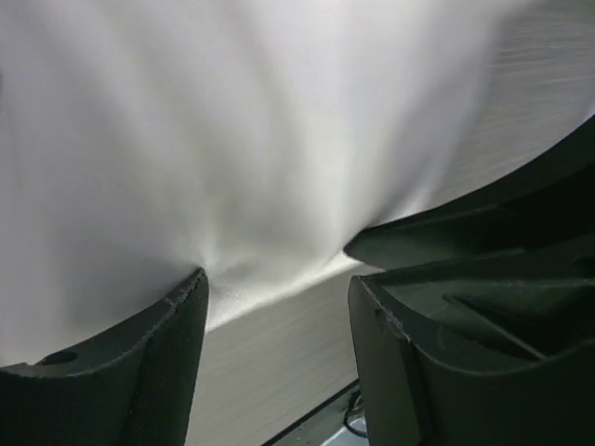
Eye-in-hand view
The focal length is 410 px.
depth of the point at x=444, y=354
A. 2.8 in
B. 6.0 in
A
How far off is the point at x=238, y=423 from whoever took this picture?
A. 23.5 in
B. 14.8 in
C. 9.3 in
B
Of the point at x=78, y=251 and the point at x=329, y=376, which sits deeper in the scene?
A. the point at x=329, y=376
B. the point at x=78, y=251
A
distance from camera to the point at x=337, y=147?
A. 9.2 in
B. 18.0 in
A
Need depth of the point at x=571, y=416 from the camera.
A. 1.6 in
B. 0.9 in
A
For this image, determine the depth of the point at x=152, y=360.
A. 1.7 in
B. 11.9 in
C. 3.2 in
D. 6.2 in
C
